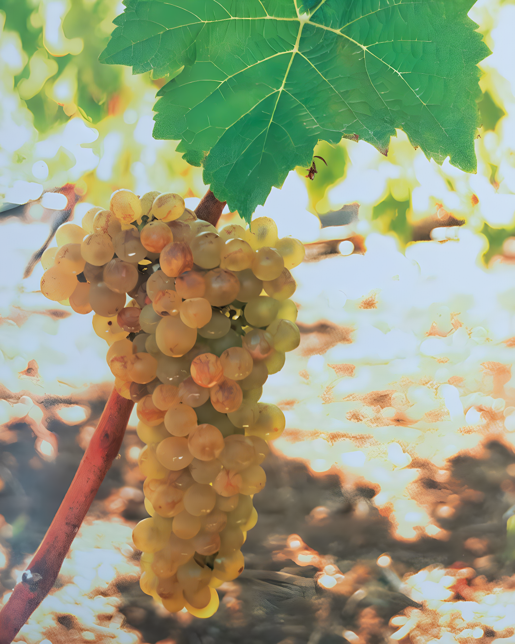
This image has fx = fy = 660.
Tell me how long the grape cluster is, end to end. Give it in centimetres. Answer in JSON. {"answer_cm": 18.5}
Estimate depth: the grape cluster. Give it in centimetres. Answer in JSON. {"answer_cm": 29.0}
